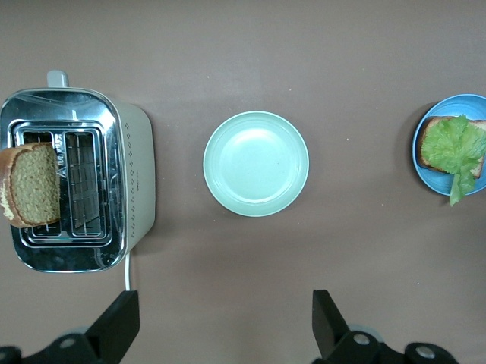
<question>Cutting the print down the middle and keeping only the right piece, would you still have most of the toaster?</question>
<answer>no</answer>
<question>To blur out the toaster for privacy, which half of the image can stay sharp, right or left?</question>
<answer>right</answer>
